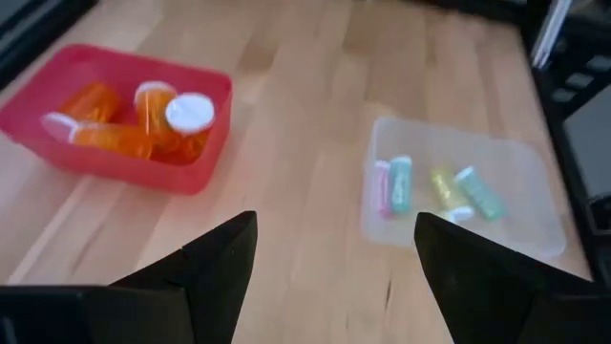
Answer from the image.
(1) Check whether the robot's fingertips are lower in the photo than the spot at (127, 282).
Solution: no
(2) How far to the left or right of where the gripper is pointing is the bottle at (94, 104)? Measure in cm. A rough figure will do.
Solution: 24 cm left
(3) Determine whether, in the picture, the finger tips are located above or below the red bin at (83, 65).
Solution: below
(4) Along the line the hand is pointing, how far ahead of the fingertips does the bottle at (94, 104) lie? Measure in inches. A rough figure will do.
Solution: 9 in
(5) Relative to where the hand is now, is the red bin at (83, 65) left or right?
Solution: left
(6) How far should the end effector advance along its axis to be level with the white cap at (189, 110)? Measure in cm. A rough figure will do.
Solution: 21 cm
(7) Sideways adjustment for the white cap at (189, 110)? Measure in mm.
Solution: 127 mm left
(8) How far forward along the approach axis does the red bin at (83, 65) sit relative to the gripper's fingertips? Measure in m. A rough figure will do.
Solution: 0.27 m
